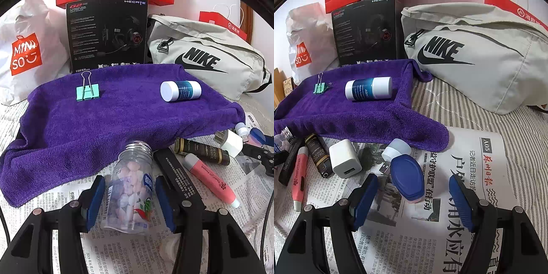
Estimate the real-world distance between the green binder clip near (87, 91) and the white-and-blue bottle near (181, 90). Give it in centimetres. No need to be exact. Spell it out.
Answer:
Sixteen centimetres
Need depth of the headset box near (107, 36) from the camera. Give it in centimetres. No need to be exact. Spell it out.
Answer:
Twenty-five centimetres
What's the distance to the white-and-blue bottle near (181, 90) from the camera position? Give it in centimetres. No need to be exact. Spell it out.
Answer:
Nineteen centimetres
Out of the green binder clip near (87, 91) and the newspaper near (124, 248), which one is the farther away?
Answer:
The green binder clip
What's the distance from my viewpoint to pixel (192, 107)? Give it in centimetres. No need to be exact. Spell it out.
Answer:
Twenty-one centimetres
